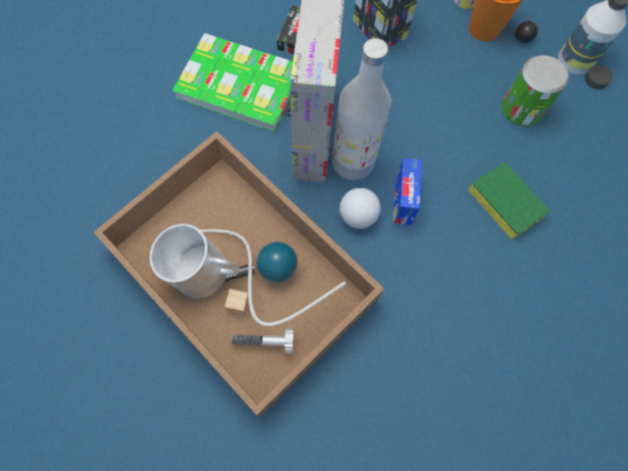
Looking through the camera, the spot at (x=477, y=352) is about 868 millimeters away.
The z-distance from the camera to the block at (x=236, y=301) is 850 millimeters.
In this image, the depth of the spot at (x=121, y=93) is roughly 1018 millimeters.
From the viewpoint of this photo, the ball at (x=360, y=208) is 878 millimeters away.
